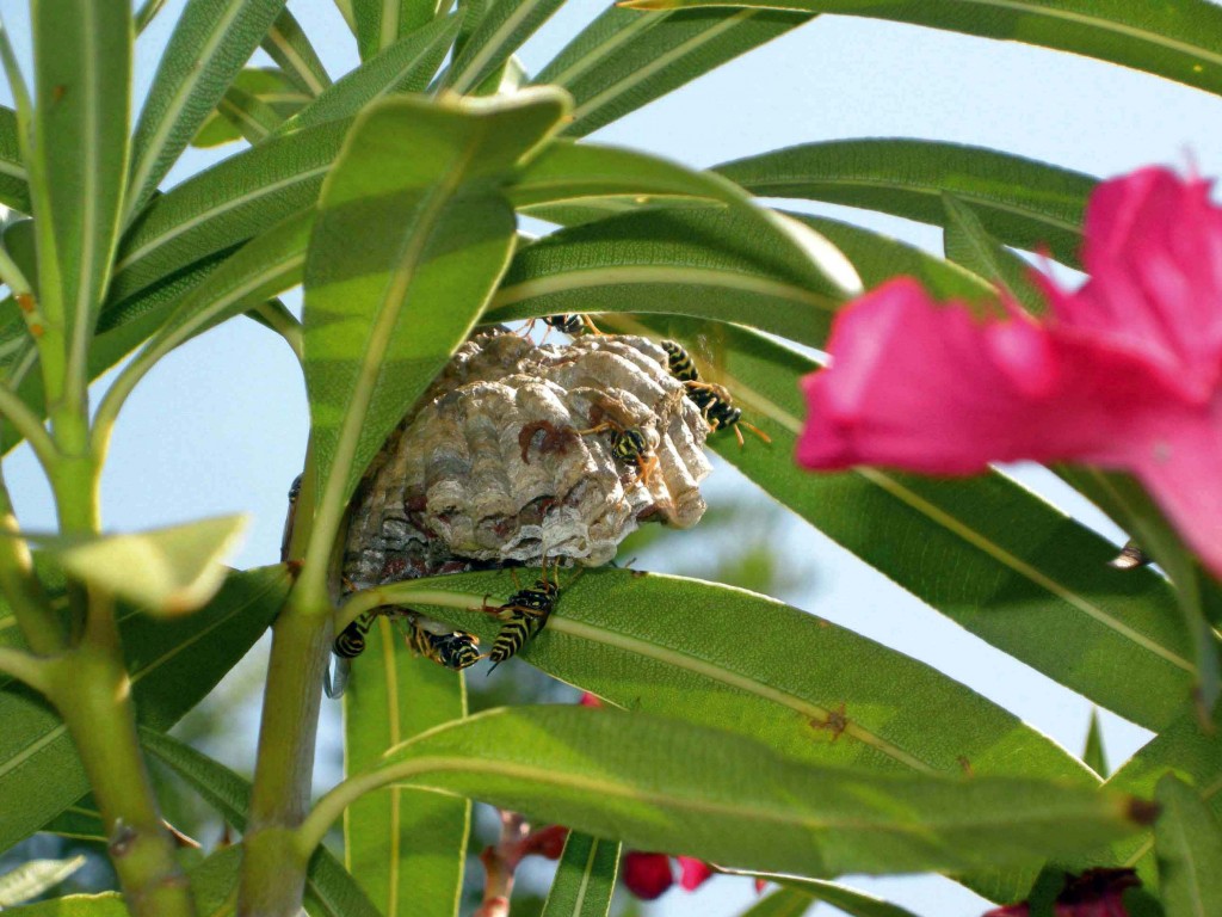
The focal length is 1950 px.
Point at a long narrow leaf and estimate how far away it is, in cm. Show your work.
Pixel: (736, 798)
Edges: (327, 798), (1134, 828)
Size in pixels = √((1134 − 327)² + (828 − 798)²) = 808 px
Real size ≈ 14.0 cm
Depth = focal length × real size ÷ size in pixels = 1950 × 14.0 ÷ 808 = 33.8 cm
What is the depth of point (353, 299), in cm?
38.6
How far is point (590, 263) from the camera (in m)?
0.433
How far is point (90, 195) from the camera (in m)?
0.392
